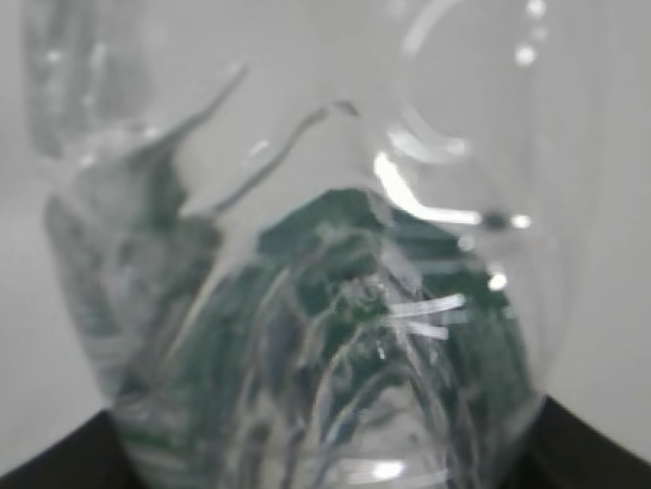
[INFO] the point at (534, 465) distance from lens (m): 0.072
[INFO] the point at (18, 334) distance from lens (m): 0.217
[INFO] the point at (115, 487) distance from lens (m): 0.068
[INFO] the point at (5, 112) distance from lens (m): 0.223
[INFO] the point at (119, 435) distance from lens (m): 0.080
